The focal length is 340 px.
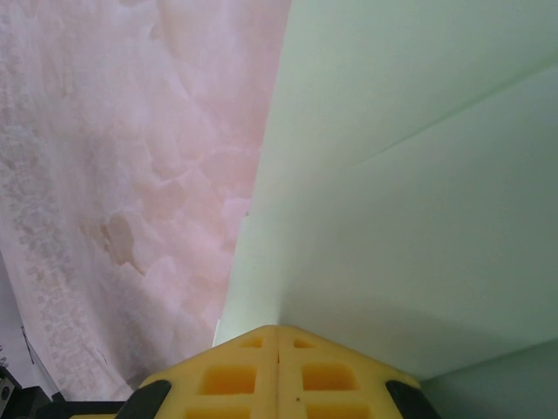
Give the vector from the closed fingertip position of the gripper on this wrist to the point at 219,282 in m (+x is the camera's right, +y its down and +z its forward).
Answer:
(-0.019, -0.014, 0.014)

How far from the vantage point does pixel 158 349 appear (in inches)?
6.27

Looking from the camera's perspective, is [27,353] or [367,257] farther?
[27,353]

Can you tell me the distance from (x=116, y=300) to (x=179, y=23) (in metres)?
0.15

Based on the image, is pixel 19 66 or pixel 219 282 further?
pixel 19 66

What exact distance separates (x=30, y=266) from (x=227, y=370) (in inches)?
14.99

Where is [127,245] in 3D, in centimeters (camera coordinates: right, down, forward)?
(-6.8, 1.5, 15.4)

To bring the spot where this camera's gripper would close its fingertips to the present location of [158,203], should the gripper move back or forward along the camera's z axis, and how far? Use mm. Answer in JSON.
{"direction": "forward", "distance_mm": 30}

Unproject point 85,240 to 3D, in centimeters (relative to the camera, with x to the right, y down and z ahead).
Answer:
(-11.2, 1.6, 19.6)

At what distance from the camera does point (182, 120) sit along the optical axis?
100 millimetres

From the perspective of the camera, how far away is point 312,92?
6.7 centimetres

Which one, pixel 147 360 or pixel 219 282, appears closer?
pixel 219 282

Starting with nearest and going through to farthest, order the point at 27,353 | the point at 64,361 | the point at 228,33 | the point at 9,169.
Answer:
the point at 228,33 → the point at 9,169 → the point at 64,361 → the point at 27,353

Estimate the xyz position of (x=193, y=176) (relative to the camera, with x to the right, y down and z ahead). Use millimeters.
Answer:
(-26, -11, 103)

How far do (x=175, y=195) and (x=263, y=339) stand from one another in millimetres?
57

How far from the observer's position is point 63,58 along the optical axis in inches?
6.02

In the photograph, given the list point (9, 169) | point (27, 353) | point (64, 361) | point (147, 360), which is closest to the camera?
point (147, 360)

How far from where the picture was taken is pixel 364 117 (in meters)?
0.06

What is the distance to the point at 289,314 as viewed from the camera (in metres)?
0.09

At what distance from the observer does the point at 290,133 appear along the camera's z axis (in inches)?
2.89

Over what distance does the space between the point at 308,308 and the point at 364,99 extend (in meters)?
0.05

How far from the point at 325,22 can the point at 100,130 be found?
0.383 ft

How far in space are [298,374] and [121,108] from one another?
11.0 centimetres

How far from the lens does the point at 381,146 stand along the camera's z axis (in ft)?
0.20

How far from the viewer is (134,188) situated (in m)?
0.13

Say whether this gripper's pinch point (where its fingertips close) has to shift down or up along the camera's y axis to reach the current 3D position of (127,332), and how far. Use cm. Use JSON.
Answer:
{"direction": "down", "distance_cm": 2.9}

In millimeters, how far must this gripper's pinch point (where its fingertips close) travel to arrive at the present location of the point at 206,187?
49
